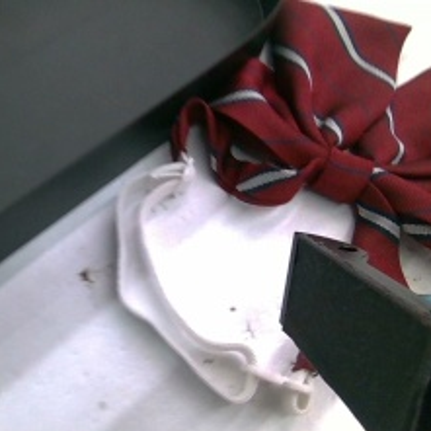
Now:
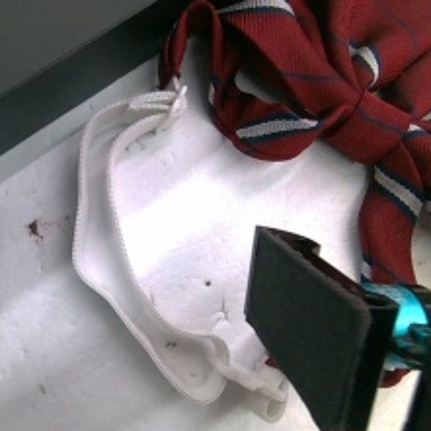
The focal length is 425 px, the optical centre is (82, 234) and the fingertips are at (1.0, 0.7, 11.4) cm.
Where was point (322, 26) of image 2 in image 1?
[292, 107]
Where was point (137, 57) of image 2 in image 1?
[152, 144]
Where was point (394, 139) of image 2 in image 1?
[364, 180]
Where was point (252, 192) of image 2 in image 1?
[259, 234]
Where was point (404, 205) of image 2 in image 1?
[386, 231]
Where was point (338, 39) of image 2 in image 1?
[304, 114]
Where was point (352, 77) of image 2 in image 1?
[319, 139]
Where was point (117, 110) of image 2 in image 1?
[142, 180]
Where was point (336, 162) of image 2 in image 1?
[324, 205]
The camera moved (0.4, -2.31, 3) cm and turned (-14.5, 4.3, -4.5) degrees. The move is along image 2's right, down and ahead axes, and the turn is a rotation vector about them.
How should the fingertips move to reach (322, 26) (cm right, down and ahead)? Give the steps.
Match in image 1: (292, 107)
Lens distortion: small
Corrected for the turn = (292, 107) rotated by (14.5, -4.3, 4.5) degrees = (288, 3)
Parallax in x = 288 - 322 = -34 px
Pixels from centre = 288 - 82 = 206 px
Depth = (focal length × move right - pixels from centre × move ahead) / parallax = (425 × 0.4 - 206 × 3) / (-34) = (170 - 618) / (-34) = -448 / (-34) = 13.2 cm
Right of the camera ≈ 7.6 cm
Down from the camera ≈ -6.5 cm
Offset = (right, down, depth) - fingertips = (7.6, -6.5, 13.2) - (1.0, 0.7, 11.4) = (6.6, -7.2, 1.8) cm
Between the fingers? no
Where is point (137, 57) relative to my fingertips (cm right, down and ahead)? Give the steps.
Match in image 1: (152, 144)
Lens distortion: small
Corrected for the turn = (152, 144) rotated by (14.5, -4.3, 4.5) degrees = (136, 30)
Parallax in y = 30 - 57 = -27 px
Pixels from centre = 30 - 234 = -204 px
Depth = (focal length × move down - pixels from centre × move ahead) / parallax = (425 × (-2.31) - (-204) × 3) / (-27) = (-981.75 - (-612)) / (-27) = -369.75 / (-27) = 13.7 cm
Right of the camera = (x - centre x) × depth / focal length = (137 - 82) × 13.7 / 425 = 1.8 cm
Down from the camera = (y - centre y) × depth / focal length = (57 - 234) × 13.7 / 425 = -5.7 cm
Offset = (right, down, depth) - fingertips = (1.8, -5.7, 13.7) - (1.0, 0.7, 11.4) = (0.8, -6.4, 2.3) cm
Between the fingers? no
